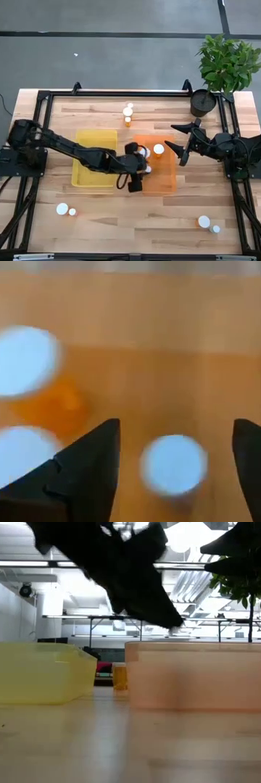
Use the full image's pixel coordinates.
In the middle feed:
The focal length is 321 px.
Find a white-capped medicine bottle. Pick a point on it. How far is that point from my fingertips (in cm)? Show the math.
Where the fingertips would meet: at (182, 435), depth: about 11.0 cm
White-capped medicine bottle: at (174, 464), depth: about 13.9 cm
Ahead = object depth - fingertip depth = 13.9 - 11.0 = 2.9 cm
Right of the fingertips: about -0.1 cm
Down from the fingertips: about 1.8 cm
Total distance = sqrt(ahead^2 + right^2 + down^2) = sqrt(2.9^2 + (-0.1)^2 + 1.8^2) = 3.4 cm
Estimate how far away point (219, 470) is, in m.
0.205
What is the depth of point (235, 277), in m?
0.292
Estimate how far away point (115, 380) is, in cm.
25.0
